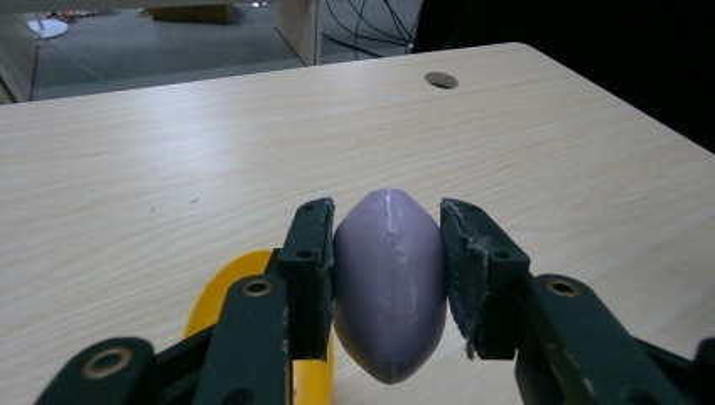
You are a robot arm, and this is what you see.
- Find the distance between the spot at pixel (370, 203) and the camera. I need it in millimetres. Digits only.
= 96
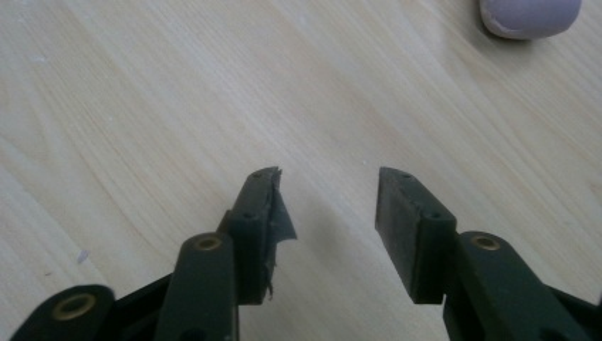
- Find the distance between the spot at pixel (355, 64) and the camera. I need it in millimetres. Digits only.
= 164
